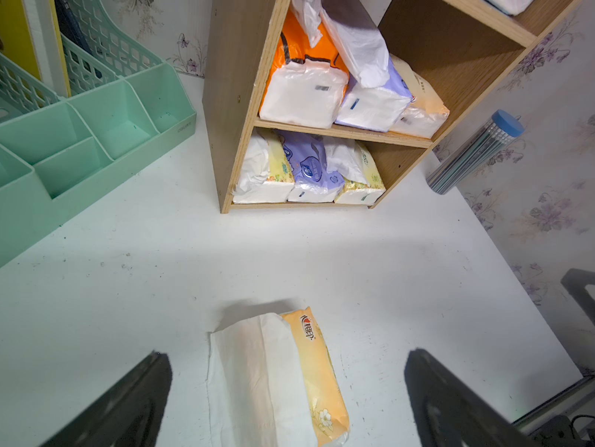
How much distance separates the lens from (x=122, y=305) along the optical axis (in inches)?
11.09

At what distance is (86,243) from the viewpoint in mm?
297

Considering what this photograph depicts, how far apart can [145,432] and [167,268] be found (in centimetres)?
26.8

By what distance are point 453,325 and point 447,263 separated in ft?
0.435

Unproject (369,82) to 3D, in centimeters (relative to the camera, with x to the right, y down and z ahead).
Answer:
(7.4, -13.7, 26.1)

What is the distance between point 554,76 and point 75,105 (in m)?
0.983

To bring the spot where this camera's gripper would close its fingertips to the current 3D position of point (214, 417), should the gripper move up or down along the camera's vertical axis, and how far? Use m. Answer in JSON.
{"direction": "down", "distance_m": 0.143}

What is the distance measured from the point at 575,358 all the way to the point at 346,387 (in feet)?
2.099

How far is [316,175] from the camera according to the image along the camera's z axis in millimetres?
421

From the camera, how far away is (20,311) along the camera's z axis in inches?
9.61

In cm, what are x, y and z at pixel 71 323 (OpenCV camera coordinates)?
(-23.7, 9.8, 25.6)

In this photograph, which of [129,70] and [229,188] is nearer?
[229,188]

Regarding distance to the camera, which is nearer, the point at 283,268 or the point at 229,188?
the point at 229,188

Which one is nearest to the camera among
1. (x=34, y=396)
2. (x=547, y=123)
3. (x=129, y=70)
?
(x=34, y=396)

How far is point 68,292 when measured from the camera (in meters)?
0.267

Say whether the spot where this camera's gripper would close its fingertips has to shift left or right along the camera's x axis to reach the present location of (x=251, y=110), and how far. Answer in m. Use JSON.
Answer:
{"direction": "left", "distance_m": 0.045}

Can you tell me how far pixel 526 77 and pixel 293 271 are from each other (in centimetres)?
80.3

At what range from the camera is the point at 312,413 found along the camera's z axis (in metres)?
0.257

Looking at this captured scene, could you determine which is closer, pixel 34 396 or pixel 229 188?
pixel 34 396

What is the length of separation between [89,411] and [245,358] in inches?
8.35

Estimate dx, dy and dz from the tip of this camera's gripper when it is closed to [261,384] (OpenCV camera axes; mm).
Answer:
(-32, 99, 151)

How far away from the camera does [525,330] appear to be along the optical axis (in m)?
0.541

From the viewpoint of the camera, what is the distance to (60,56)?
32.8cm

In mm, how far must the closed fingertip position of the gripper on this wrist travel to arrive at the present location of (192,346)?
242

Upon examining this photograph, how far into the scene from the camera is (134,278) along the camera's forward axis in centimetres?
30.0

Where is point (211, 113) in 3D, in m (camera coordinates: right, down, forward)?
(-0.149, -0.179, 0.425)

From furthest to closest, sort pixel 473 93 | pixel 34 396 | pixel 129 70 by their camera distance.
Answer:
pixel 129 70 → pixel 473 93 → pixel 34 396
